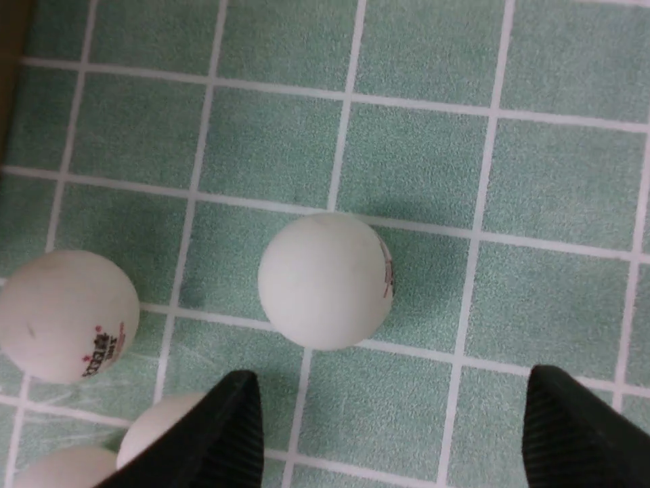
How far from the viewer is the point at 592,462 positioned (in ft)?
0.274

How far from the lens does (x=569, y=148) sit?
0.187 m

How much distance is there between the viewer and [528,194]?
0.188 metres

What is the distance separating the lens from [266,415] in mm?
200

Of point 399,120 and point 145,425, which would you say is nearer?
point 145,425

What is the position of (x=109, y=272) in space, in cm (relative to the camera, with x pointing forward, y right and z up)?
(19.1, -6.5, -0.9)

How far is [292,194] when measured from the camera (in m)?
0.204

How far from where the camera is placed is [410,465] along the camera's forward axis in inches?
7.43

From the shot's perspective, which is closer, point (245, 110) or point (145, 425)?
point (145, 425)

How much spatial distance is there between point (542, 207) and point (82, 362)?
14.4 cm

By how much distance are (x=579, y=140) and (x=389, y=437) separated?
0.361 feet

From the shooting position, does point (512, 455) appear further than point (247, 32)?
No

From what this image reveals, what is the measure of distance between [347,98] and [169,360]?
0.105 meters

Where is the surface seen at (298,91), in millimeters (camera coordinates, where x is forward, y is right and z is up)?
(207, -9, 51)

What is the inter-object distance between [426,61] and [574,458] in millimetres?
142

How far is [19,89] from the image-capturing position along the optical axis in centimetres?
22.8

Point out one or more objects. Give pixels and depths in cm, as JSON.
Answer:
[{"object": "marked ball", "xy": [66, 314], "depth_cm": 17.8}]

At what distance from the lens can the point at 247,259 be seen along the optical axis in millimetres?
206
